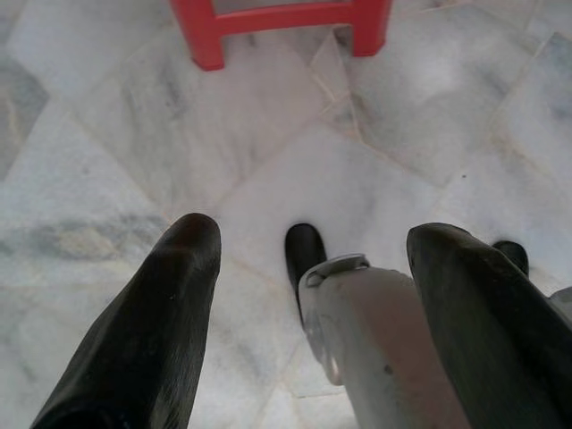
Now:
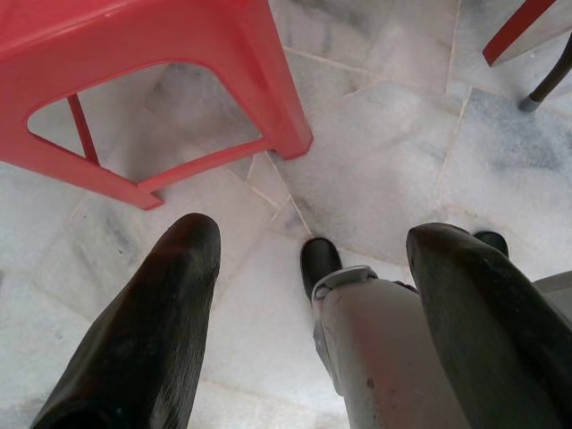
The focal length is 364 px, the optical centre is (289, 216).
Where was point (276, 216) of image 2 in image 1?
[329, 107]
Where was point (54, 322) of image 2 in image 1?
[85, 156]
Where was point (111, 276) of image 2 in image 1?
[152, 125]
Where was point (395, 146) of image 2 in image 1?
[462, 69]
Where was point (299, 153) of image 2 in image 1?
[369, 52]
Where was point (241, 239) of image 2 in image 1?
[289, 120]
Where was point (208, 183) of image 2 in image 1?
[271, 59]
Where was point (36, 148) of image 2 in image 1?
out of view
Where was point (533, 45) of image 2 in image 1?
out of view
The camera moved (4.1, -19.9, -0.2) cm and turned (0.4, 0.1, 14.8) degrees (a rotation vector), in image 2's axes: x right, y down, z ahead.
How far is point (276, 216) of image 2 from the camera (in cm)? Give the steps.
In image 1: (329, 107)
Lens distortion: small
Corrected for the turn = (329, 107) rotated by (-0.4, -0.1, -14.8) degrees = (300, 103)
Disparity in y = 103 - 216 = -113 px
Pixels from centre = 103 - 216 = -113 px
Depth = (focal length * move down - pixels from centre * move ahead) / disparity = (364 * (-19.9) - (-113) * (-0.2)) / (-113) = (-7243.6 - 22.6) / (-113) = -7266.2 / (-113) = 64.3 cm
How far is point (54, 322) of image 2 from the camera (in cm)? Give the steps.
In image 1: (85, 156)
Lens distortion: small
Corrected for the turn = (85, 156) rotated by (-0.4, -0.1, -14.8) degrees = (76, 213)
Disparity in y = 213 - 322 = -109 px
Pixels from centre = 213 - 216 = -3 px
Depth = (focal length * move down - pixels from centre * move ahead) / disparity = (364 * (-19.9) - (-3) * (-0.2)) / (-109) = (-7243.6 - 0.6) / (-109) = -7244.2 / (-109) = 66.5 cm
